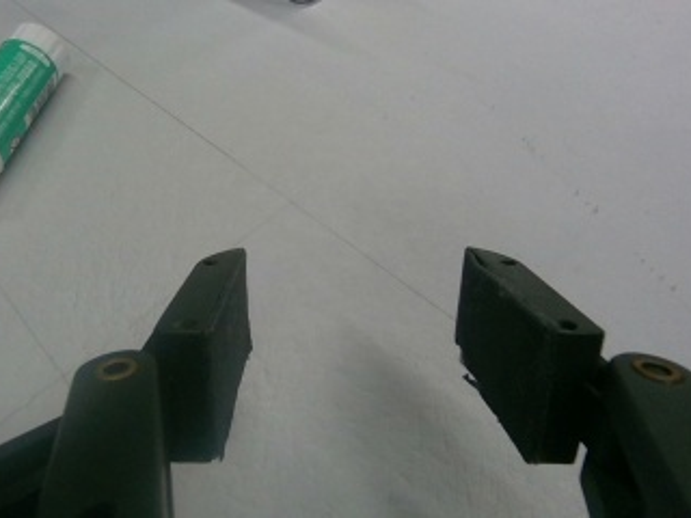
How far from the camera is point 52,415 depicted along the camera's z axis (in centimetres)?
12.4

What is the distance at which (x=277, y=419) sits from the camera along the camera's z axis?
12.7 cm

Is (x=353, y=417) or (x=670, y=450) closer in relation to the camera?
(x=670, y=450)

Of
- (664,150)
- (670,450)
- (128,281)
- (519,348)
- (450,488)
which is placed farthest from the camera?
(664,150)

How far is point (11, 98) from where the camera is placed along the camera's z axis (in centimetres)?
17.3

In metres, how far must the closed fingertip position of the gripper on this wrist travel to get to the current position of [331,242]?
0.051

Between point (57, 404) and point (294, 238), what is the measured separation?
87 mm

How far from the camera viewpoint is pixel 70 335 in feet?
0.453

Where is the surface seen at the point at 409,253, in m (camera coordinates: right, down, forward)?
(0.021, -0.002, 0.160)

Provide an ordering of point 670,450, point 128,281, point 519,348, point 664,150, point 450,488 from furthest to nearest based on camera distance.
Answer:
point 664,150 > point 128,281 > point 450,488 > point 519,348 > point 670,450

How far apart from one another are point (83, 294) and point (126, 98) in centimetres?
10.4

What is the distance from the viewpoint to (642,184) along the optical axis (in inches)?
7.19

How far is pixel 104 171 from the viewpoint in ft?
0.585

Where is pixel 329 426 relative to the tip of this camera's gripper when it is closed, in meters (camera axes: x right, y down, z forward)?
(-0.005, 0.039, 0.014)

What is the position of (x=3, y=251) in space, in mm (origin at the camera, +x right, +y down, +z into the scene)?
(-120, -3, 155)

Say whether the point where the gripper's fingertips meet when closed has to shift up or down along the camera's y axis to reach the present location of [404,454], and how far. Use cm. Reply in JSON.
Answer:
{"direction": "down", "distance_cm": 4.5}

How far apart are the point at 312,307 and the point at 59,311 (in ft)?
0.264

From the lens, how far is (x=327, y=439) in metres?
0.124

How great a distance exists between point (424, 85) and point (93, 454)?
20.3cm

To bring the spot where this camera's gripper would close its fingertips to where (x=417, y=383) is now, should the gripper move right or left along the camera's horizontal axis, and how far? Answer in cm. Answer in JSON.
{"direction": "right", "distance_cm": 1.9}

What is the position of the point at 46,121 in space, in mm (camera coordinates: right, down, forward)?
(-131, -60, 195)

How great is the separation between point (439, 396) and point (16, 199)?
0.167 metres

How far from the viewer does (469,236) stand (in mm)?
166

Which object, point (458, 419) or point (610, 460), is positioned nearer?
point (610, 460)

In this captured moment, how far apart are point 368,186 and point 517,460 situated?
0.336 ft

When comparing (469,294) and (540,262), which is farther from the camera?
(540,262)

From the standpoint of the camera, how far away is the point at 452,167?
18.5cm
